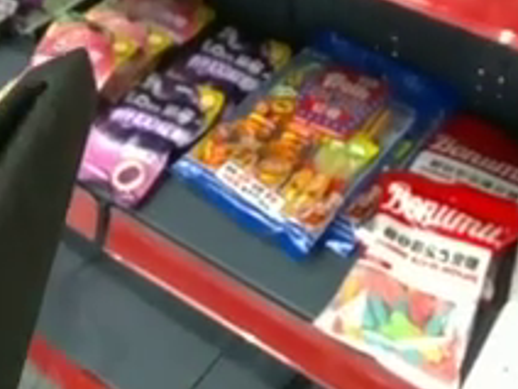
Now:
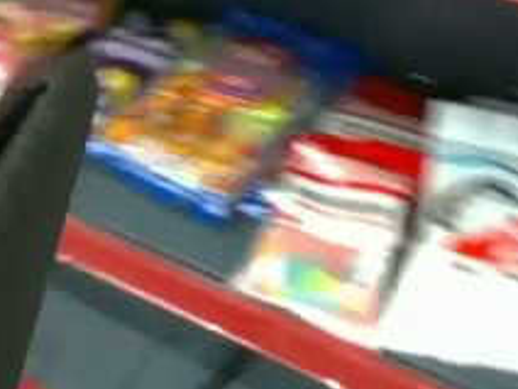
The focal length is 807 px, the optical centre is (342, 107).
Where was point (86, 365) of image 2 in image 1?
[151, 370]
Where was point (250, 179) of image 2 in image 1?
[336, 215]
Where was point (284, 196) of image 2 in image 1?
[371, 236]
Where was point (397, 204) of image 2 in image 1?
[485, 256]
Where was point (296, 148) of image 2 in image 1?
[387, 187]
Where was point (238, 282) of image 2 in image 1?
[315, 318]
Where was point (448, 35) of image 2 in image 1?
out of view
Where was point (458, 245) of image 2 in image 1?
out of view
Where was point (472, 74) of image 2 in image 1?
out of view
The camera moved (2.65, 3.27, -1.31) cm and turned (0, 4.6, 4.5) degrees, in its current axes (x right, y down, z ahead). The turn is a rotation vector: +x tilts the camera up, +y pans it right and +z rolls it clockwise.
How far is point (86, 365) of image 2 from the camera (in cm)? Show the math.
In image 1: (151, 370)
Lens distortion: small
With the camera's turn undone = (151, 370) rotated by (0, -4.6, -4.5) degrees = (103, 393)
Disparity in y = 393 − 365 = 28 px
Pixels from centre = 393 − 107 = 286 px
Depth = (focal length × move down − pixels from centre × move ahead) / disparity = (807 × 3.27 − 286 × (-1.31)) / 28 = (2638.89 − (-374.66)) / 28 = 3013.55 / 28 = 107.6 cm
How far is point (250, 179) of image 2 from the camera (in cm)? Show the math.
In image 1: (336, 215)
Lens distortion: small
With the camera's turn undone = (336, 215) rotated by (0, -4.6, -4.5) degrees = (280, 218)
Disparity in y = 218 − 179 = 39 px
Pixels from centre = 218 − 107 = 111 px
Depth = (focal length × move down − pixels from centre × move ahead) / disparity = (807 × 3.27 − 111 × (-1.31)) / 39 = (2638.89 − (-145.41)) / 39 = 2784.3 / 39 = 71.4 cm
